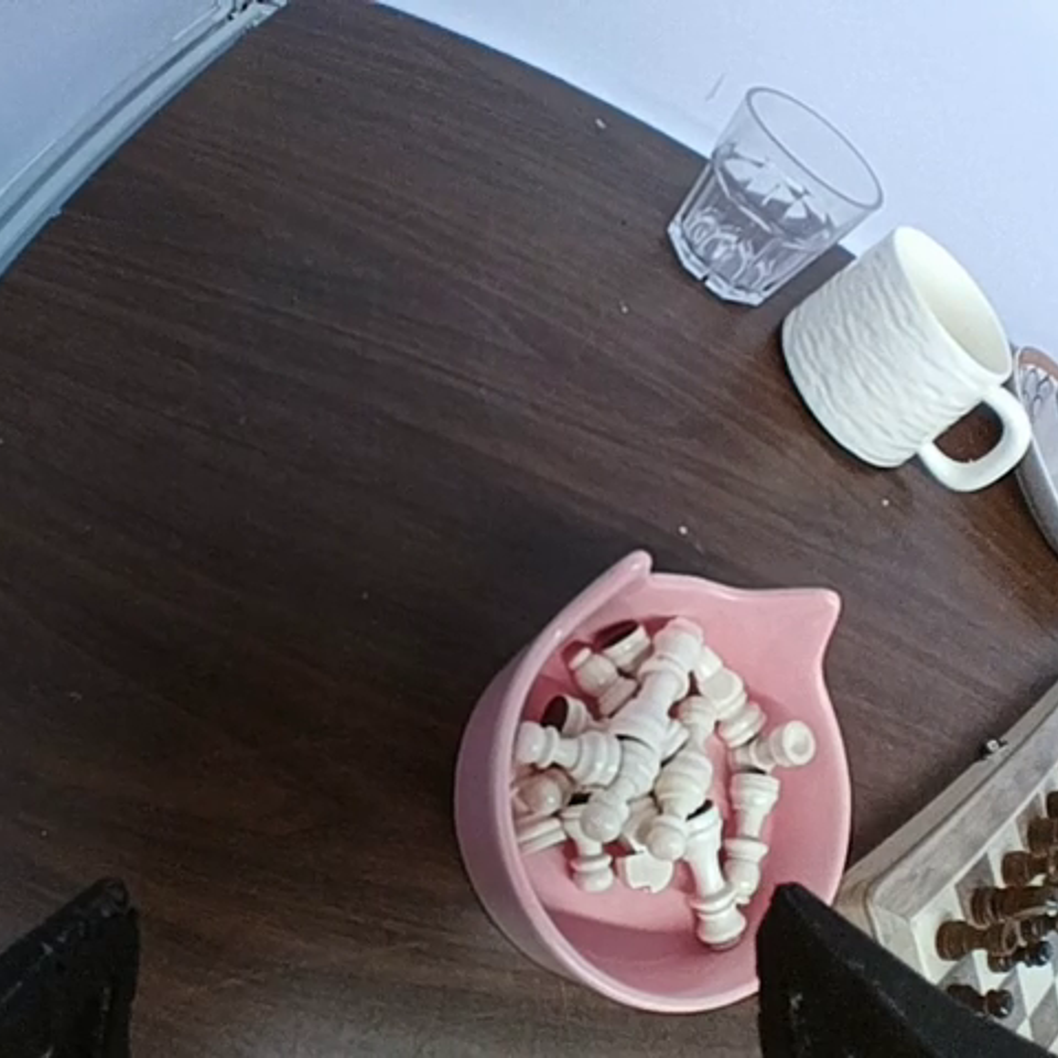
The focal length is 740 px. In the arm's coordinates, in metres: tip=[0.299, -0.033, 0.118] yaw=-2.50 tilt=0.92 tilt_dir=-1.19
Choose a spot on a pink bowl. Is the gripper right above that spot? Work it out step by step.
Pink bowl: pixel (774, 638)
Spot straight below the gripper: (323, 908)
Offset right in the picture ≈ 0.132 m
Offset up in the picture ≈ 0.080 m
Picture right, in the arm's axes = (cos(yaw), sin(yaw)) = (cos(-2.50), sin(-2.50)) = (-0.801, -0.598)
Picture up, in the arm's axes = (-sin(yaw), cos(yaw)) = (0.598, -0.801)
Move = offset right * picture right + offset up * picture up = 0.132 * (-0.801, -0.598) + 0.080 * (0.598, -0.801) = (-0.058, -0.143) m
Goal = tip + move = (0.299, -0.033) + (-0.058, -0.143) = (0.241, -0.176) m
Length of the move = sqrt((-0.058)^2 + (-0.143)^2) = 0.154 m
Lined up (within 0.02 m)? 0.154 >= 0.02, so no
